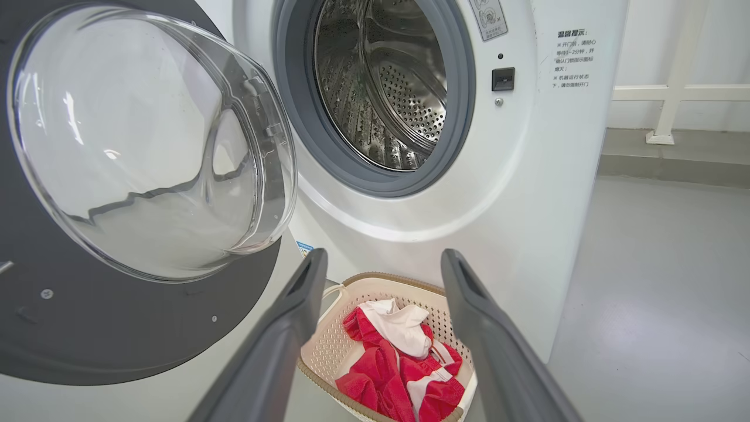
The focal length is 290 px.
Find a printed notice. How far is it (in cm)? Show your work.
Position in the image: (574, 53)
Edge pixels: (573, 29), (573, 88)
Apparent size = 88 − 29 = 59 px
True size ≈ 4.6 cm
Depth = focal length × true size ÷ apparent size = 290 × 4.6 ÷ 59 = 22.6 cm
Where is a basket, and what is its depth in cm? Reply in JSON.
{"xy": [371, 286], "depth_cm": 56.6}
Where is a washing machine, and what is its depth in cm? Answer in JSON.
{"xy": [446, 144], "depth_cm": 36.1}
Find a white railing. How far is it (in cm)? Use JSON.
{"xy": [672, 92], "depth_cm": 79.8}
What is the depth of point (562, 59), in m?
0.241
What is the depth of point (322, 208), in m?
0.576
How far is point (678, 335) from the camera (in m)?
0.473
